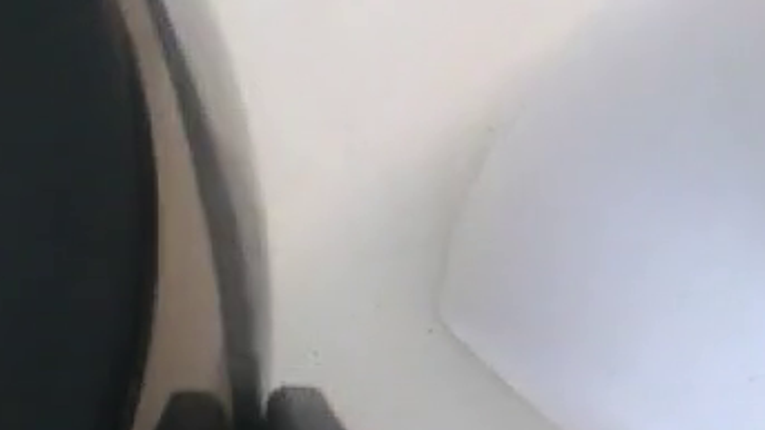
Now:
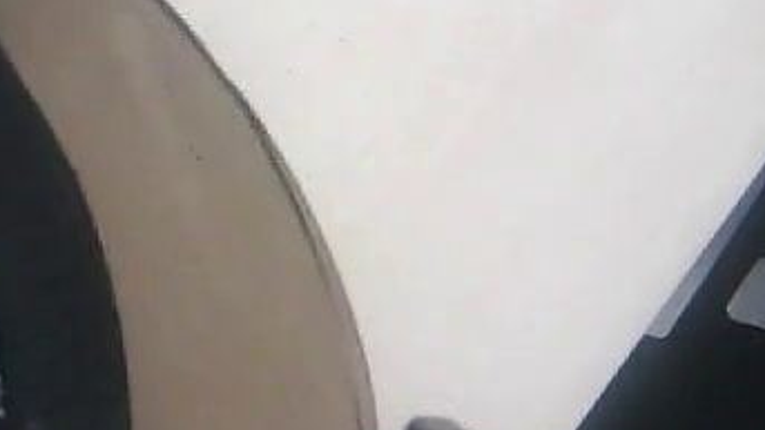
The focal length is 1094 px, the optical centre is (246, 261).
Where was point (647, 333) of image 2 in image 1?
out of view
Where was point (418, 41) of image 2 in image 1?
out of view
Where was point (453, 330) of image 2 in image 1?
out of view
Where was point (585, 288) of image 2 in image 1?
out of view
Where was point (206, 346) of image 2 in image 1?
out of view
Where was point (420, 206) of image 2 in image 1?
out of view
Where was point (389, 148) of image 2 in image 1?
out of view
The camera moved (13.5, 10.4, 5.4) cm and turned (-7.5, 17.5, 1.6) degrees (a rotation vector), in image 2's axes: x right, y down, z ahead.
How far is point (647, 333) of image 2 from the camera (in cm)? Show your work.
Same point in image 1: out of view, so can't triangulate
Depth ≈ 34.5 cm
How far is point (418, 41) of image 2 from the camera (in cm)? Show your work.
Same point in image 1: out of view, so can't triangulate
Depth ≈ 32.4 cm
